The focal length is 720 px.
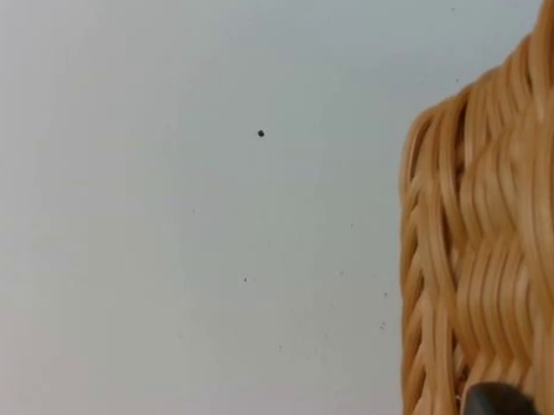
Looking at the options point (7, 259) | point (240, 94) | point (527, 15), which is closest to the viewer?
point (7, 259)

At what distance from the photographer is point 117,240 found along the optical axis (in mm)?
238

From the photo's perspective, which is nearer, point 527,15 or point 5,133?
point 5,133

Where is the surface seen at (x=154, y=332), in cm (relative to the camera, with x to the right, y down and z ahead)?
(-4.0, 4.1, 23.6)

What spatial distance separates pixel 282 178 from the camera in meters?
0.260

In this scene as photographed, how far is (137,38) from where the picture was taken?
25.3 centimetres

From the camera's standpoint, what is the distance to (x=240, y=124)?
259 millimetres

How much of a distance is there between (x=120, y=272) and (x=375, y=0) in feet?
0.479

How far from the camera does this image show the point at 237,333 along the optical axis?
24.5cm

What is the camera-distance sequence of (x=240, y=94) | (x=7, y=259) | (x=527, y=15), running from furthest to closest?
(x=527, y=15), (x=240, y=94), (x=7, y=259)

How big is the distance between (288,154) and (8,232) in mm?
99

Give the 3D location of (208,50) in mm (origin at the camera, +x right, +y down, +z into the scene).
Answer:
(-25, -56, 260)

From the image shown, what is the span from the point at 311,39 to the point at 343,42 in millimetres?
13

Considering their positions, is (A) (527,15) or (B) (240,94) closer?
(B) (240,94)

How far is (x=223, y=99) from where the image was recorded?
0.849 feet

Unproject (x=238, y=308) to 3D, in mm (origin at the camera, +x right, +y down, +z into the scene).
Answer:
(-13, 35, 247)

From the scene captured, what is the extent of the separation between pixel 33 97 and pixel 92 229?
0.047 meters

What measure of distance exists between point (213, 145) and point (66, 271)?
66mm

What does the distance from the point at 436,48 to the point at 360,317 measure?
0.371 feet

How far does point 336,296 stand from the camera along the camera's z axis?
0.851ft

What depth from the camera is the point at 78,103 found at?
0.242m

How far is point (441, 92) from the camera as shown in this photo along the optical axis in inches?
11.33
